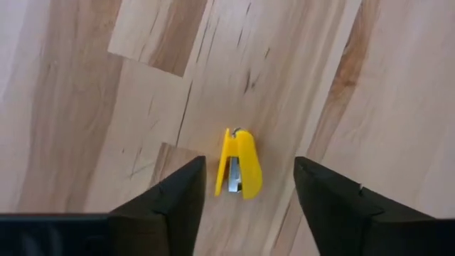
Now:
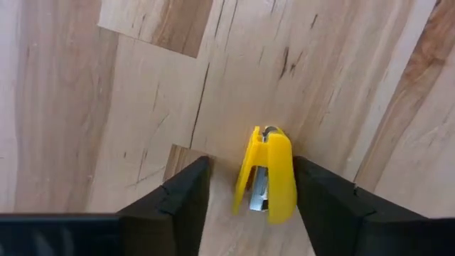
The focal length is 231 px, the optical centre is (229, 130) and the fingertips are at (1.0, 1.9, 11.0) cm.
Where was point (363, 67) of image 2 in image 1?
[302, 86]
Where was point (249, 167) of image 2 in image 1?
[225, 157]
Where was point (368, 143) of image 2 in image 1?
[310, 139]
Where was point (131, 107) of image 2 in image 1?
[130, 112]
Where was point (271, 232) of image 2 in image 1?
[243, 207]
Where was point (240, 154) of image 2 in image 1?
[217, 149]
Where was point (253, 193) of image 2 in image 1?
[230, 178]
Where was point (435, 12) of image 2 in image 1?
[346, 50]
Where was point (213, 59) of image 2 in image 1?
[195, 78]
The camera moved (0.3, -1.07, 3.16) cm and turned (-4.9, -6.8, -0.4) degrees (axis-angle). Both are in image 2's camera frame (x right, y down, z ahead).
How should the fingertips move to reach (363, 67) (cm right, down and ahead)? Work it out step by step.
Match in image 1: (302, 86)
Lens distortion: small
Without the rotation = (302, 86) rotated by (4.9, 6.8, 0.4) degrees = (336, 63)
Disparity in x = 336 − 363 = -27 px
Pixels from centre = 336 − 229 = 107 px
Depth = (focal length × move right − pixels from centre × move ahead) ÷ disparity = (231 × 0.3 − 107 × 3.16) ÷ (-27) = (69.3 − 338.12) ÷ (-27) = -268.82 ÷ (-27) = 10.0 cm
Right of the camera = (x − centre x) × depth ÷ focal length = (363 − 229) × 10.0 ÷ 231 = 5.8 cm
Down from the camera = (y − centre y) × depth ÷ focal length = (67 − 130) × 10.0 ÷ 231 = -2.7 cm
From the fingertips = (right, down, depth) − fingertips = (5.8, -2.7, 10.0) − (1.0, 1.9, 11.0) = (4.8, -4.6, -1.0) cm
Between the fingers? no
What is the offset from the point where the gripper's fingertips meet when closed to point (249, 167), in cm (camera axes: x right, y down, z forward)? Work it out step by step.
Match in image 1: (225, 157)
Lens distortion: small
Without the rotation = (225, 157) rotated by (4.9, 6.8, 0.4) degrees = (252, 137)
Disparity in y = 137 − 167 = -30 px
Pixels from centre = 137 − 130 = 7 px
Depth = (focal length × move down − pixels from centre × move ahead) ÷ disparity = (231 × (-1.07) − 7 × 3.16) ÷ (-30) = (-247.17 − 22.12) ÷ (-30) = -269.29 ÷ (-30) = 9.0 cm
Right of the camera = (x − centre x) × depth ÷ focal length = (249 − 229) × 9.0 ÷ 231 = 0.8 cm
Down from the camera = (y − centre y) × depth ÷ focal length = (167 − 130) × 9.0 ÷ 231 = 1.4 cm
From the fingertips = (right, down, depth) − fingertips = (0.8, 1.4, 9.0) − (1.0, 1.9, 11.0) = (-0.2, -0.5, -2.0) cm
Between the fingers? maybe
